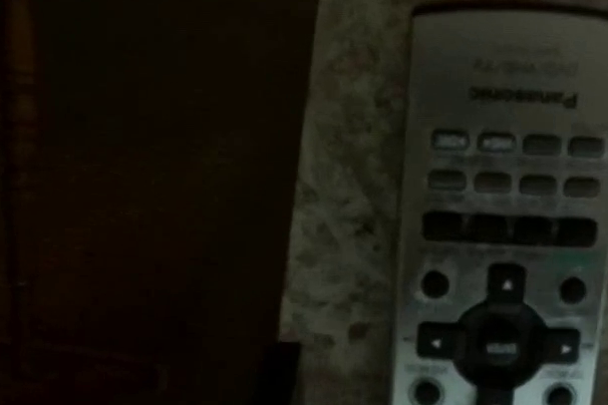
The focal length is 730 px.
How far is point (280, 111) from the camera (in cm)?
72.8
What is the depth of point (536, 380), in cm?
17.1
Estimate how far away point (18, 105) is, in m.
0.502
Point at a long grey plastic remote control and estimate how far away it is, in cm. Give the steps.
Pixel: (518, 97)
Edges: (398, 264), (606, 279)
Size in the image = sqrt((606 - 398)^2 + (279 - 264)^2) = 209 px
Actual size ≈ 4.7 cm
Depth = focal length * actual size / size in the image = 730 * 4.7 / 209 = 16.4 cm
